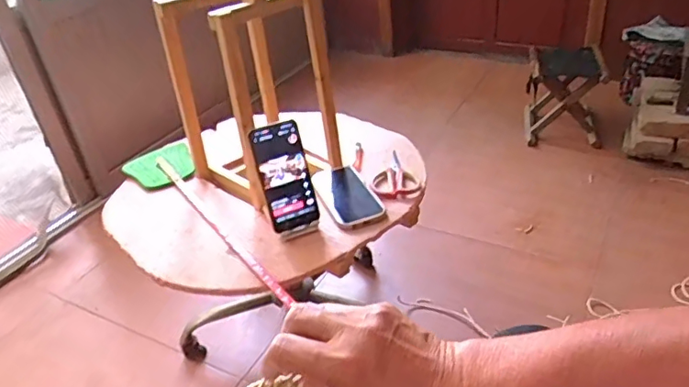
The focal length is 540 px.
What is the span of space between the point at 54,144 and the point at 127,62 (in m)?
0.30

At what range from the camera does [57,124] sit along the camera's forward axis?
1.54m

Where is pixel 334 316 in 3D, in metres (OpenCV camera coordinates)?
(-0.007, 0.090, 0.399)

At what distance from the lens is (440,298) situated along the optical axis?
1213 millimetres

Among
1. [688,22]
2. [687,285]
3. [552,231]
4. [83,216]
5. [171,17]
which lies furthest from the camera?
[688,22]

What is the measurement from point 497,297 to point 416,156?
0.40 meters

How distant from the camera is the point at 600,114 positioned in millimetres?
1707

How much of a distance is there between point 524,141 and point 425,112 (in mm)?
404

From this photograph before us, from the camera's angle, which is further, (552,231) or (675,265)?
(552,231)

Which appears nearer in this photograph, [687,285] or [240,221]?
[240,221]

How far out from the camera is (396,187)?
35.94 inches

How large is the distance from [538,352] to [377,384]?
0.12 m

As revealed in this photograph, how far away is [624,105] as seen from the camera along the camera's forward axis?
1.72 m

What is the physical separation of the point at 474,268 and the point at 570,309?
0.23 m

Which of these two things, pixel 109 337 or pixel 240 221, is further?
pixel 109 337

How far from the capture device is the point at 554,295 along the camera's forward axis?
1202 mm

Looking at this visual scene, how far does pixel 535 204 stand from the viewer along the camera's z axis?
145.6cm

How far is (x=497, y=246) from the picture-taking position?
1354 millimetres

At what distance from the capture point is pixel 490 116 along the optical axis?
1.80m

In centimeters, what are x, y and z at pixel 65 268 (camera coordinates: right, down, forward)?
(-72.7, 19.4, 145.6)

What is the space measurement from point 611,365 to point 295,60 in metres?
1.14

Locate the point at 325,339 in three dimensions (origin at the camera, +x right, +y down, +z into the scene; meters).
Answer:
(-0.013, 0.104, 0.389)

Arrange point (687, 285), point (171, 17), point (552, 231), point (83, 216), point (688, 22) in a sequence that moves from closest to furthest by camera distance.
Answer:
1. point (171, 17)
2. point (687, 285)
3. point (552, 231)
4. point (83, 216)
5. point (688, 22)
